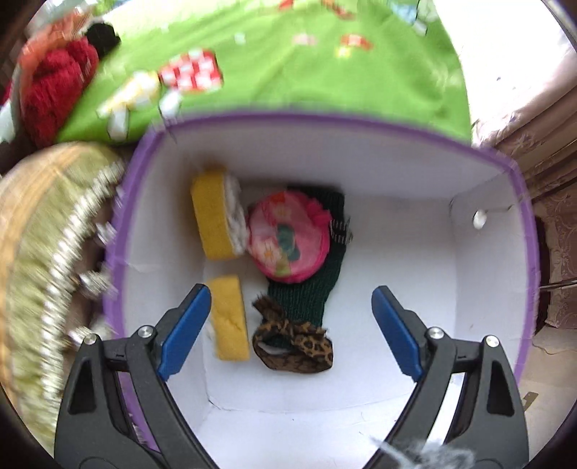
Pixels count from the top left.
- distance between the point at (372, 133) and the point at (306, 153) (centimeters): 5
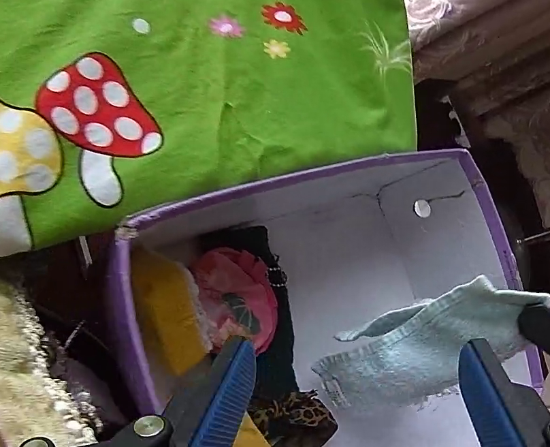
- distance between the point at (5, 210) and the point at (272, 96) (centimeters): 16
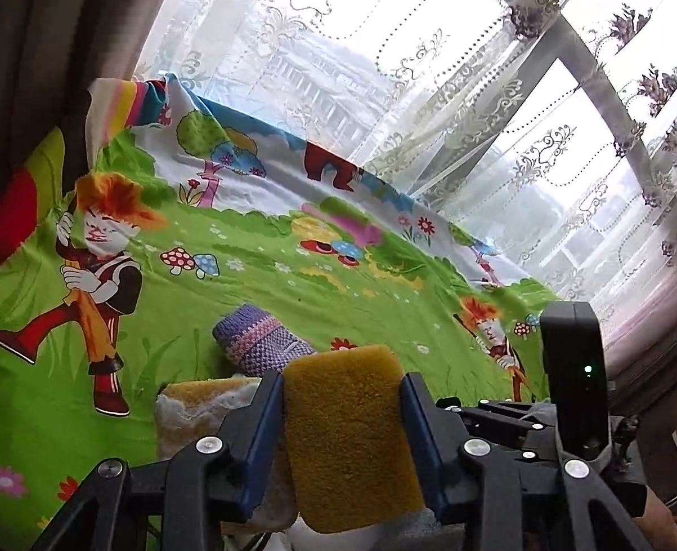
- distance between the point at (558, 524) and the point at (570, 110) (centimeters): 81
